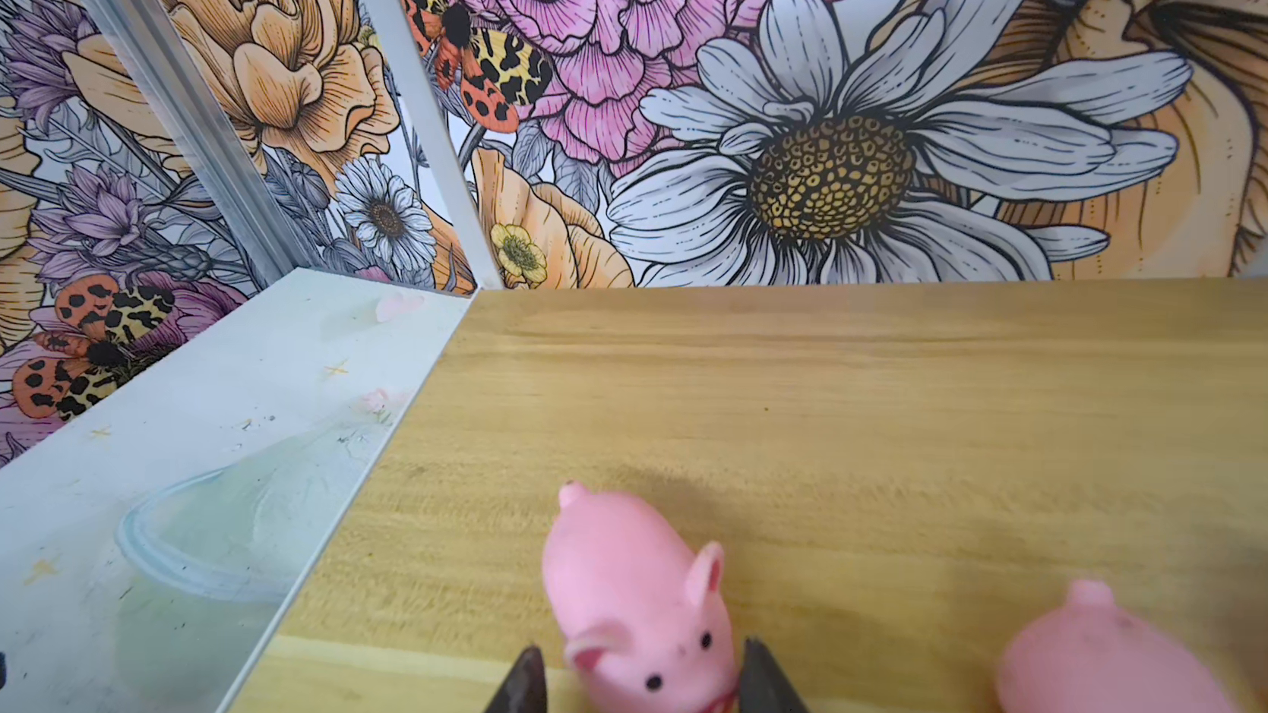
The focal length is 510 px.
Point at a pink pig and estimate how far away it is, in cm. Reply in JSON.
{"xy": [643, 632], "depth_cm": 8.3}
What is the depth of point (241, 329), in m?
0.534
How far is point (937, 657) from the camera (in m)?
0.104
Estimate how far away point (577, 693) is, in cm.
10.7
